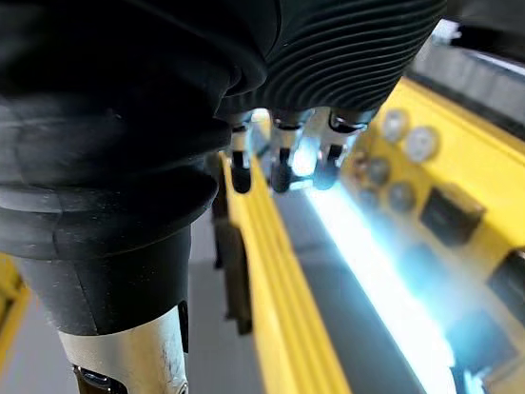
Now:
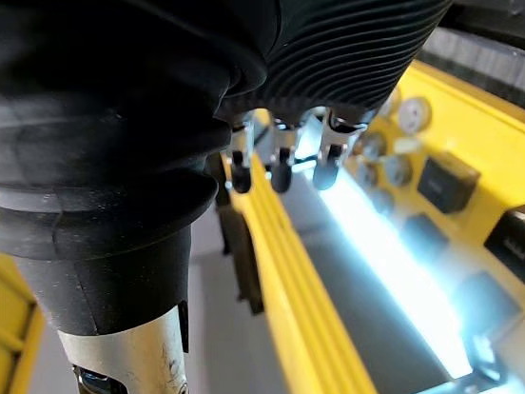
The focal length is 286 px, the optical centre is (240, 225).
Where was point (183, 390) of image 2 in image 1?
on the gripper
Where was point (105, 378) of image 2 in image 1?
on the gripper
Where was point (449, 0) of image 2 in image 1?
on the gripper
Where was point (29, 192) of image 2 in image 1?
on the gripper
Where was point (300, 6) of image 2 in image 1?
on the gripper
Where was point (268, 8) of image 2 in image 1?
on the gripper
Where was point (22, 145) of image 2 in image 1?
on the gripper
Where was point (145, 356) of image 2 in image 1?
on the gripper
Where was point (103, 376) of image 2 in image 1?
on the gripper
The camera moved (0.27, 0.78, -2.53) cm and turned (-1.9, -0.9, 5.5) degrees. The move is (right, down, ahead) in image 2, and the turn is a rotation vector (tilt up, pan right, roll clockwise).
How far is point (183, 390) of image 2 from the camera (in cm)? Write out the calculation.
Same point in image 1: it moves with the camera, so can't triangulate
Depth by eye: about 9.2 cm
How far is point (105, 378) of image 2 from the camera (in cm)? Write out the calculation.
Same point in image 1: it moves with the camera, so can't triangulate
Depth by eye: about 7.5 cm
